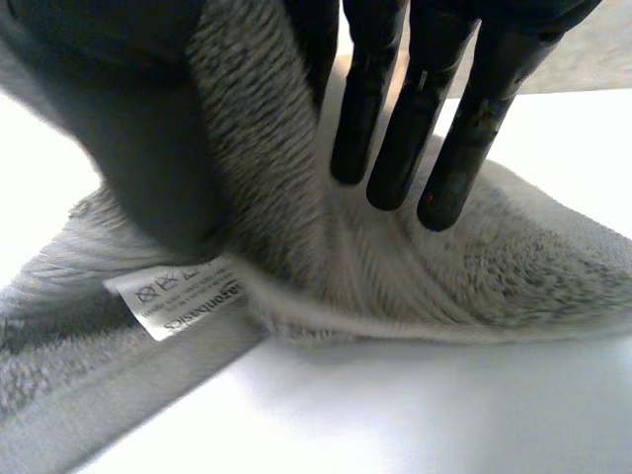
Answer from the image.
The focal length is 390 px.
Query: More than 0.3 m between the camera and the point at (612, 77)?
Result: yes
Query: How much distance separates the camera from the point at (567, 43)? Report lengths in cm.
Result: 55.6 cm
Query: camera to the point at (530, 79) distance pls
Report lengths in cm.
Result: 60.9 cm
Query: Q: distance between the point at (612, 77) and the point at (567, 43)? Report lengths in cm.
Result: 7.9 cm
